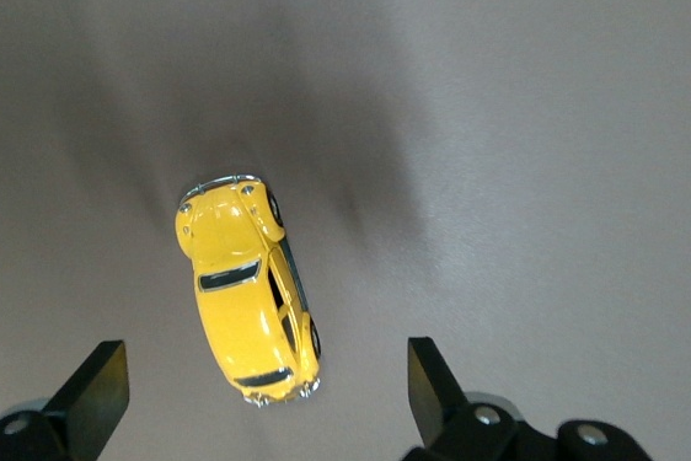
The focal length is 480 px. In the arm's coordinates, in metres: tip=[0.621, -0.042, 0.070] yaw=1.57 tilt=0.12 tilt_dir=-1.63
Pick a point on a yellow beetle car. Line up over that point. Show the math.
Yellow beetle car: pixel (261, 332)
Spot straight below the gripper: (290, 287)
Offset right in the image ≈ -0.011 m
Offset up in the image ≈ -0.014 m
Image right, in the arm's axes = (cos(yaw), sin(yaw)) = (cos(1.57), sin(1.57)) = (0.001, 1.000)
Image up, in the arm's axes = (-sin(yaw), cos(yaw)) = (-1.000, 0.001)
Move = offset right · image right + offset up · image up = -0.011 · (0.001, 1.000) + (-0.014) · (-1.000, 0.001) = (0.014, -0.011) m
Target = tip + move = (0.621, -0.042) + (0.014, -0.011) = (0.635, -0.053) m
Length of the move = √(0.014² + (-0.011)²) = 0.018 m
Already lined up (within 0.02 m)? 0.018 < 0.02, so yes
